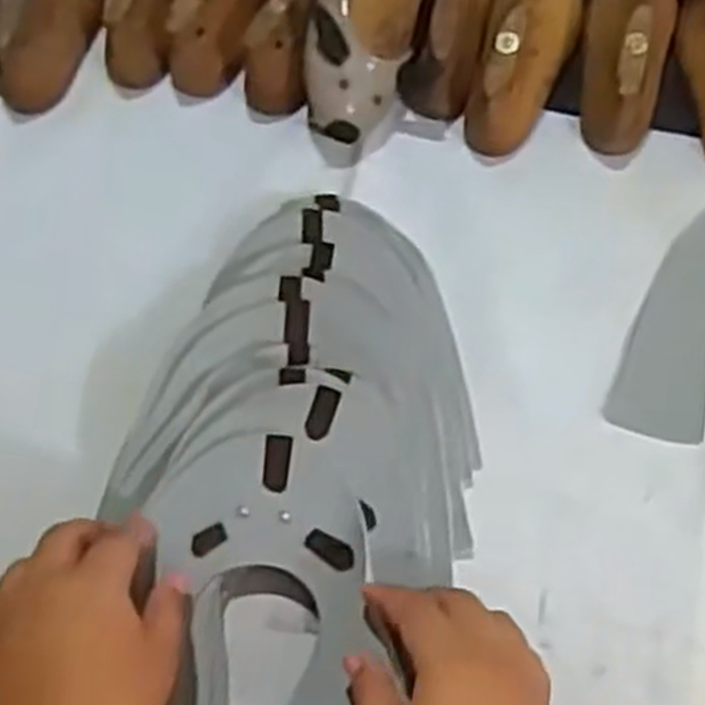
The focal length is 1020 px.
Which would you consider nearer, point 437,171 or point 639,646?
point 639,646

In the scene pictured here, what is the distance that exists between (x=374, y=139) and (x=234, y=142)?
82mm

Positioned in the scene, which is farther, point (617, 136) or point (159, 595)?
point (617, 136)

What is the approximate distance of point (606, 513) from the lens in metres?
0.51

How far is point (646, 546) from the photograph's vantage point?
0.50 m

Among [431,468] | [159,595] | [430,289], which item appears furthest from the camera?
[430,289]

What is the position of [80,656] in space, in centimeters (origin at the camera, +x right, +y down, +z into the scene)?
(-10.5, 11.9, 39.3)

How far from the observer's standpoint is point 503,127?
574mm

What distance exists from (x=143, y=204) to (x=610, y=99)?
0.27 metres

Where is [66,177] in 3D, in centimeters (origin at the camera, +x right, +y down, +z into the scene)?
(-16.3, -9.9, 60.1)

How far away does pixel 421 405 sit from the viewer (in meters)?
0.51

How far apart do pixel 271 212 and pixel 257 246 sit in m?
0.04

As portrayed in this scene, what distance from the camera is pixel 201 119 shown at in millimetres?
617

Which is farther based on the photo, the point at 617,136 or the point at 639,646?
the point at 617,136

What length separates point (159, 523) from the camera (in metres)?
0.48

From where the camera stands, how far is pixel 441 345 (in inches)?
21.22

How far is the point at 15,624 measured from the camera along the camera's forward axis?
40.0cm

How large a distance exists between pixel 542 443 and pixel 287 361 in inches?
5.50

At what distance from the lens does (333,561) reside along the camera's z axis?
18.55 inches

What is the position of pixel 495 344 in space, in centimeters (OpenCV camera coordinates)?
(7.8, -0.3, 54.8)

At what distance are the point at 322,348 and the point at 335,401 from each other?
42 mm

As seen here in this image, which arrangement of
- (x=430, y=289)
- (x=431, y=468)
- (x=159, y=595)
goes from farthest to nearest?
(x=430, y=289) > (x=431, y=468) > (x=159, y=595)
